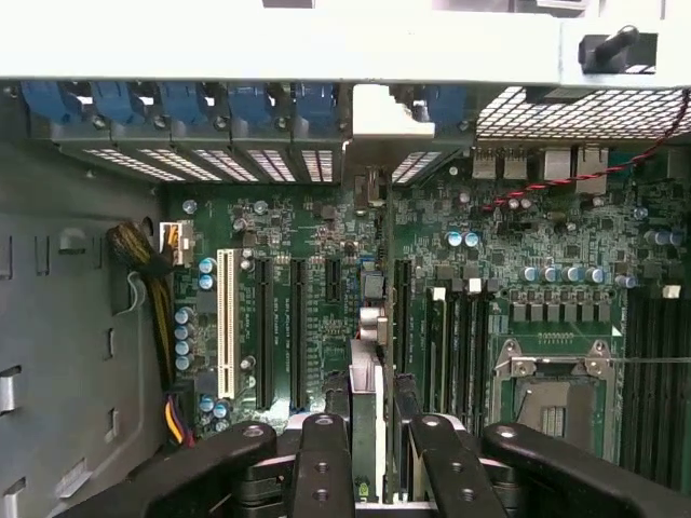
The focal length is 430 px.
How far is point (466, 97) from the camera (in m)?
0.13
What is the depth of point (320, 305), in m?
0.26
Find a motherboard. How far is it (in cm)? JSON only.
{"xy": [514, 291], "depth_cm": 25.6}
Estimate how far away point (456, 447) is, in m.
0.09
